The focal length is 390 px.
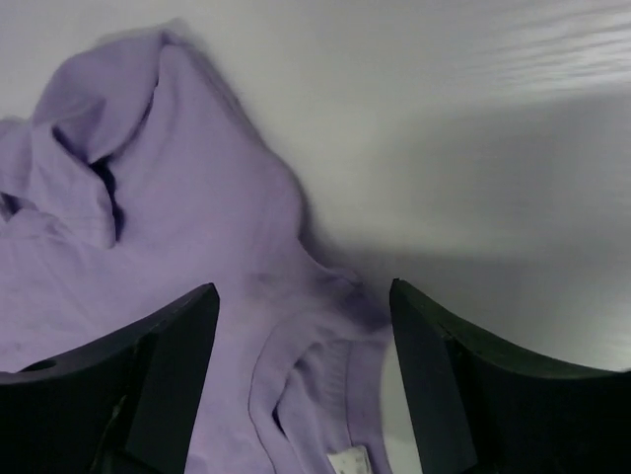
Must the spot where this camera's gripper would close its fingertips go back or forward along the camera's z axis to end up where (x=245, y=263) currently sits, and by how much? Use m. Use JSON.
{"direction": "forward", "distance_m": 0.044}

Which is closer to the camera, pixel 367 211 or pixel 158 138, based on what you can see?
pixel 367 211

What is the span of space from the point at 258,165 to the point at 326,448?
147 millimetres

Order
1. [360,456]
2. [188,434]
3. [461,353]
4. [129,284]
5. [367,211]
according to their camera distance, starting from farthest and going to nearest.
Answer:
[129,284] > [360,456] > [367,211] > [188,434] > [461,353]

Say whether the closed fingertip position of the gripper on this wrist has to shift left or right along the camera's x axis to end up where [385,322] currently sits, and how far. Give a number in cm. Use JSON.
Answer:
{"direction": "right", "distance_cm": 3.4}

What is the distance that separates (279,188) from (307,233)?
0.023m

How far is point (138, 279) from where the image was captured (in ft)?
0.815

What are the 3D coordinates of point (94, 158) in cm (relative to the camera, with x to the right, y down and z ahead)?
(-12.5, -4.5, 21.5)

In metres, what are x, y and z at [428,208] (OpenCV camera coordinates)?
(0.040, -0.011, 0.139)

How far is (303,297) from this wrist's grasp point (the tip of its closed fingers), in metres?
0.033

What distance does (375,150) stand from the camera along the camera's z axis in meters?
0.144

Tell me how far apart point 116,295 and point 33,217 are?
0.091m

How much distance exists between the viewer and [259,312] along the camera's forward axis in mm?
201

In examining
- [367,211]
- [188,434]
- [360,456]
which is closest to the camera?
[188,434]

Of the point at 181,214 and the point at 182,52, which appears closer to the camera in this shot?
the point at 182,52

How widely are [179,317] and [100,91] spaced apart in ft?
0.511

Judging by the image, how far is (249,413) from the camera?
22.9 centimetres

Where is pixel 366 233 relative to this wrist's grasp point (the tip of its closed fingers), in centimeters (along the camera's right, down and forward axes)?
(2.5, -2.2, 0.6)

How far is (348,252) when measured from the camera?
0.162 m

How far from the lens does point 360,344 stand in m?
0.171

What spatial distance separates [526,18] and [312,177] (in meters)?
0.089

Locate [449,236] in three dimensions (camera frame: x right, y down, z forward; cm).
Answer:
(4.7, -0.1, 13.8)

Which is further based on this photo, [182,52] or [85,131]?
[85,131]

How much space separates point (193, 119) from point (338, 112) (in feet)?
0.250

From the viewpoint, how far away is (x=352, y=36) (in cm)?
13.7

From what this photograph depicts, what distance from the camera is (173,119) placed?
19.1 cm

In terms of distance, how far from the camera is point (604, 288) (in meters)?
0.117
